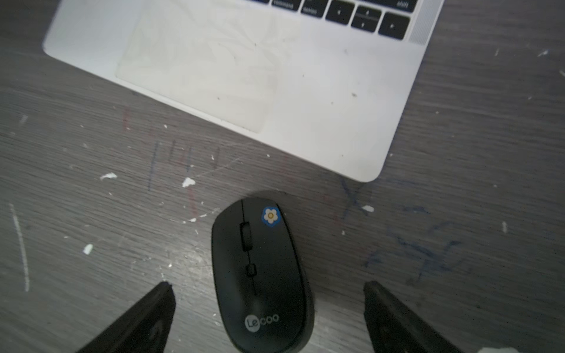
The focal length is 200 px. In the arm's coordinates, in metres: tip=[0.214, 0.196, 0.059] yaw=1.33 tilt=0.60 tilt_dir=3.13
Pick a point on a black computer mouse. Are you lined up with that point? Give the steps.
Black computer mouse: at (265, 302)
Spot straight below the gripper: (279, 272)
Error right in the image ≈ -0.008 m
Error up in the image ≈ -0.015 m
Image right, in the arm's axes = (cos(yaw), sin(yaw)) = (cos(1.33), sin(1.33)) = (0.238, 0.971)
Image up, in the arm's axes = (-sin(yaw), cos(yaw)) = (-0.971, 0.238)
Move = error right × image right + error up × image up = -0.008 × (0.238, 0.971) + (-0.015) × (-0.971, 0.238) = (0.013, -0.011) m
New position = tip + move = (0.214, 0.196) + (0.013, -0.011) = (0.227, 0.185) m
Distance to move = √(0.013² + (-0.011)²) = 0.017 m
Lined up (within 0.02 m)? 0.017 < 0.02, so yes
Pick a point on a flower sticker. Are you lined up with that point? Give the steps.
Flower sticker: at (271, 214)
Spot straight below the gripper: (279, 272)
Error right in the image ≈ -0.005 m
Error up in the image ≈ 0.033 m
Image right, in the arm's axes = (cos(yaw), sin(yaw)) = (cos(1.33), sin(1.33)) = (0.238, 0.971)
Image up, in the arm's axes = (-sin(yaw), cos(yaw)) = (-0.971, 0.238)
Move = error right × image right + error up × image up = -0.005 × (0.238, 0.971) + 0.033 × (-0.971, 0.238) = (-0.033, 0.003) m
New position = tip + move = (0.214, 0.196) + (-0.033, 0.003) = (0.181, 0.199) m
Distance to move = √((-0.033)² + 0.003²) = 0.033 m
Lined up (within 0.02 m)? 0.033 ≥ 0.02, so no
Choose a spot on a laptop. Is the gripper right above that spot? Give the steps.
Laptop: at (299, 72)
Spot straight below the gripper: (279, 272)
Error right in the image ≈ 0.013 m
Error up in the image ≈ 0.129 m
Image right, in the arm's axes = (cos(yaw), sin(yaw)) = (cos(1.33), sin(1.33)) = (0.238, 0.971)
Image up, in the arm's axes = (-sin(yaw), cos(yaw)) = (-0.971, 0.238)
Move = error right × image right + error up × image up = 0.013 × (0.238, 0.971) + 0.129 × (-0.971, 0.238) = (-0.122, 0.043) m
New position = tip + move = (0.214, 0.196) + (-0.122, 0.043) = (0.092, 0.239) m
Distance to move = √((-0.122)² + 0.043²) = 0.129 m
Lined up (within 0.02 m)? 0.129 ≥ 0.02, so no
